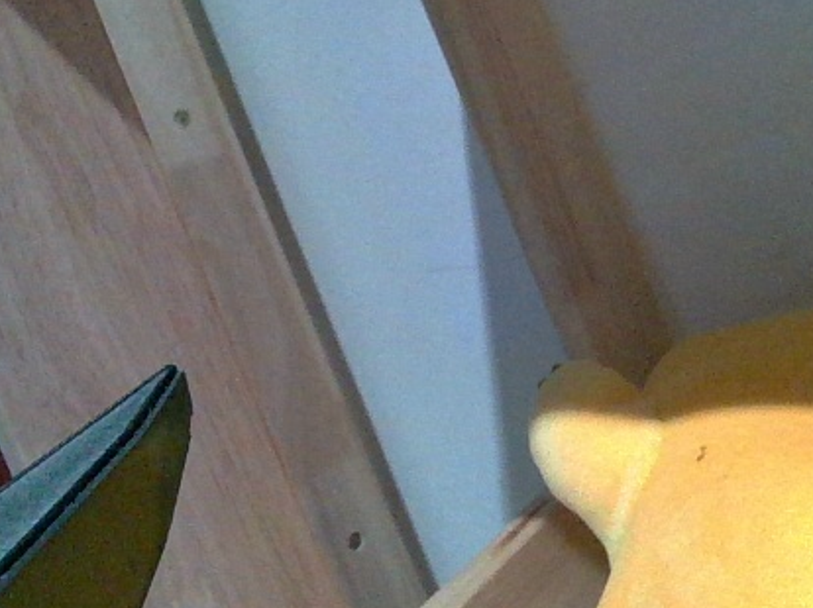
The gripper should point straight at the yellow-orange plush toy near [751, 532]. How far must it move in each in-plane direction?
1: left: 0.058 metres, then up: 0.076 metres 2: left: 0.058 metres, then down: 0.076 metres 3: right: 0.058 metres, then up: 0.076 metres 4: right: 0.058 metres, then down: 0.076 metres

4

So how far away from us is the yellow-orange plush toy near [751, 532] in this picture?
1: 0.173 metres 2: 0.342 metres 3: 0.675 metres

1

